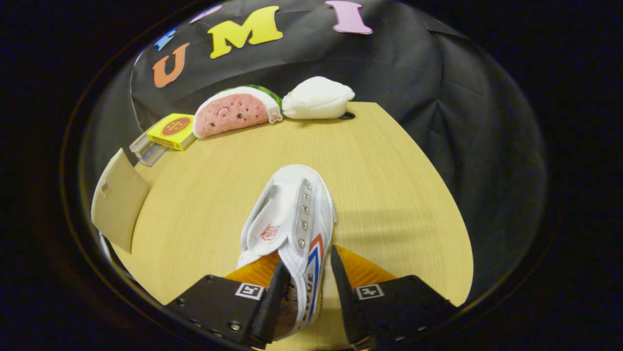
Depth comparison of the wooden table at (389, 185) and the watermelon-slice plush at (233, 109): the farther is the watermelon-slice plush.
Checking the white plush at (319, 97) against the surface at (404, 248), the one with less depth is the surface at (404, 248).
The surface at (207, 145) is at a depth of 383 mm.
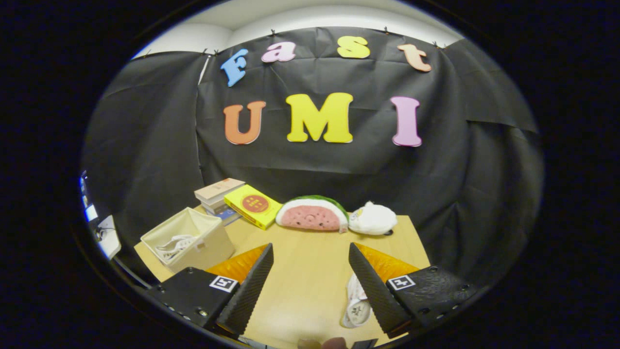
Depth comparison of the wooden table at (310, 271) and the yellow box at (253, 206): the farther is the yellow box.
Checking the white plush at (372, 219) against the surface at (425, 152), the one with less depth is the white plush at (372, 219).
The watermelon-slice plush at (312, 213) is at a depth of 581 mm.
